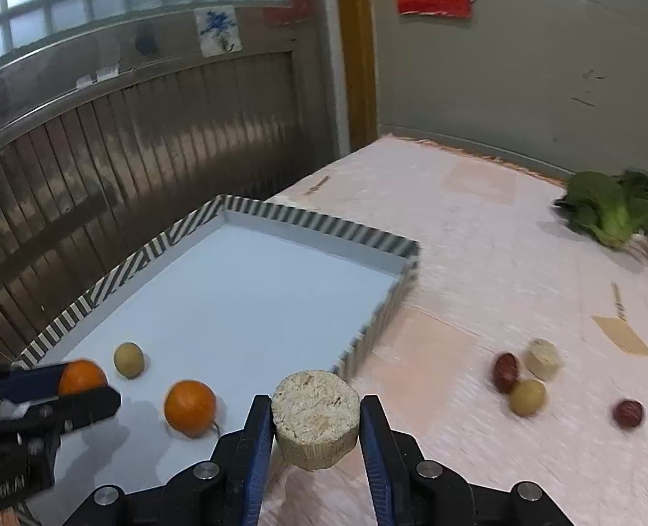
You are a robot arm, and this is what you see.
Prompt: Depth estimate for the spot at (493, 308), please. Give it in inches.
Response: 9.7 inches

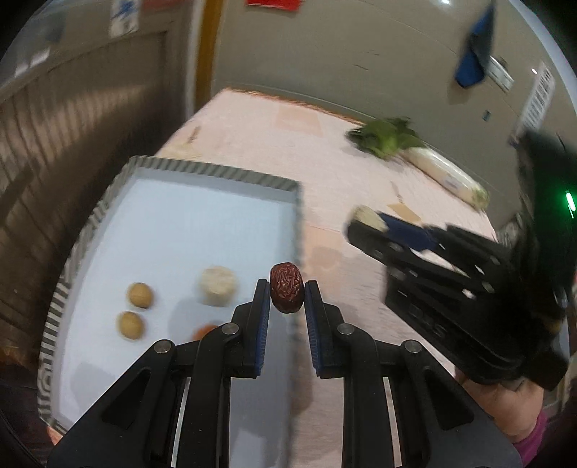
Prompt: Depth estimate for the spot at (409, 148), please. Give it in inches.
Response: 18.1 inches

